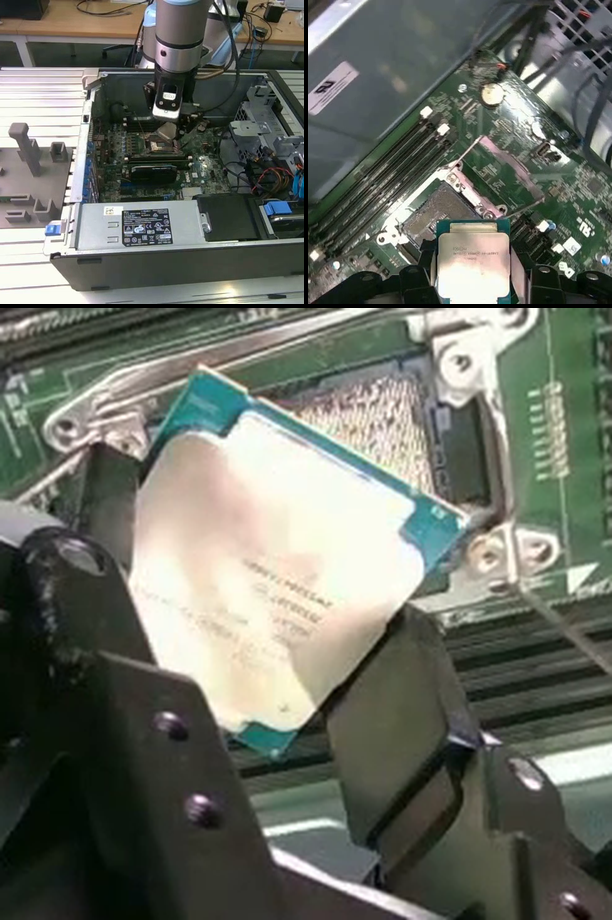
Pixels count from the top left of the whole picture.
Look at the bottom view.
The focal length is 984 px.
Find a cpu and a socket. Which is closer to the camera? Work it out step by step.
Cpu: pixel (289, 569), depth ≈ 14.3 cm
Socket: pixel (399, 410), depth ≈ 20.3 cm
Depths: 14.3 < 20.3
Answer: cpu
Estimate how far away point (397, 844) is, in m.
0.126
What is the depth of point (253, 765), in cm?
25.7
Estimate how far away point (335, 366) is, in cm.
20.0
